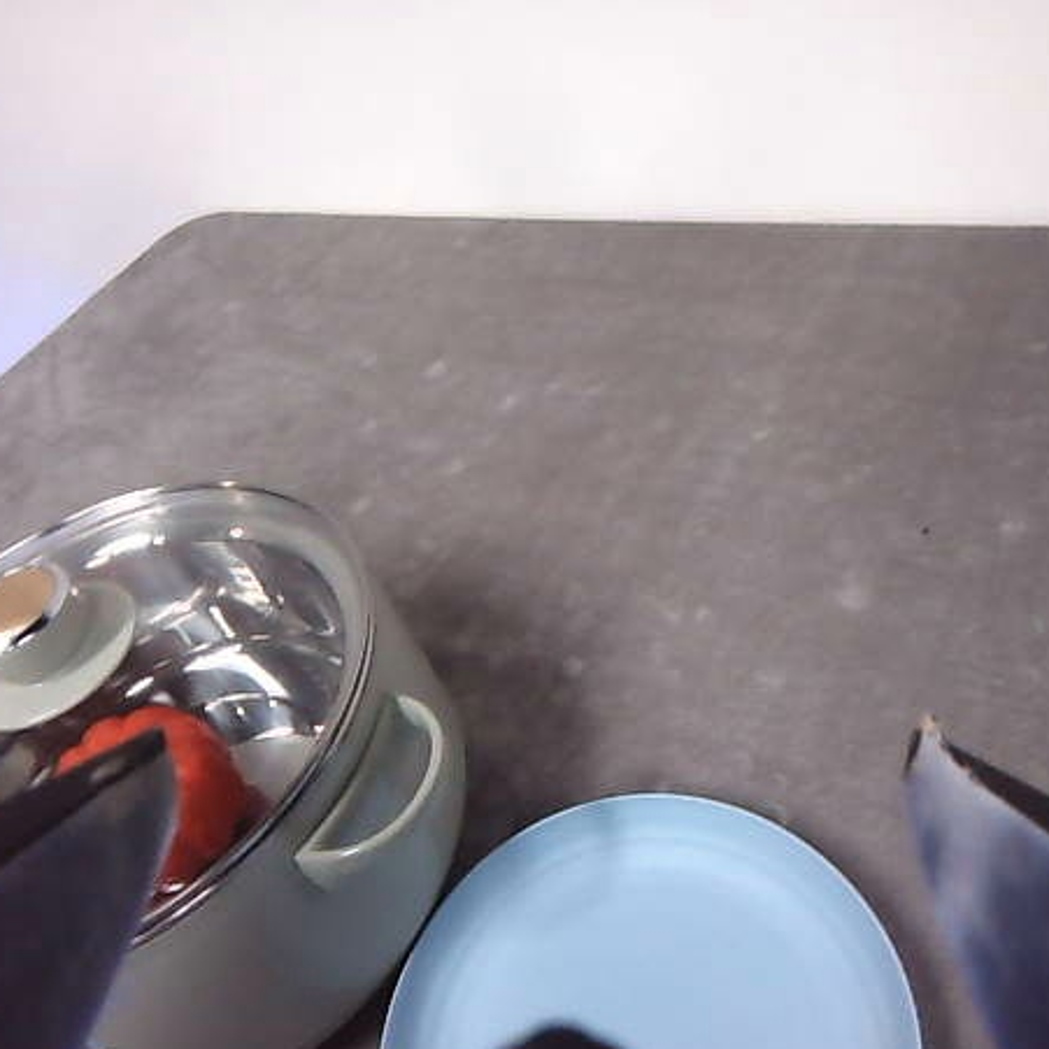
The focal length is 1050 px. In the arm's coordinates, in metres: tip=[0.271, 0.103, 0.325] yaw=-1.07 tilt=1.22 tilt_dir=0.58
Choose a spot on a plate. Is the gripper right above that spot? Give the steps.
Plate: at (712, 978)
Spot straight below the gripper: below the image
Error right in the image ≈ 0.009 m
Error up in the image ≈ 0.117 m
Image right, in the arm's axes = (cos(yaw), sin(yaw)) = (cos(-1.07), sin(-1.07)) = (0.480, -0.877)
Image up, in the arm's axes = (-sin(yaw), cos(yaw)) = (0.877, 0.480)
Move = error right × image right + error up × image up = 0.009 × (0.480, -0.877) + 0.117 × (0.877, 0.480) = (0.107, 0.048) m
New position = tip + move = (0.271, 0.103) + (0.107, 0.048) = (0.378, 0.151) m
Length of the move = √(0.107² + 0.048²) = 0.117 m
Lined up (within 0.02 m)? 0.117 ≥ 0.02, so no
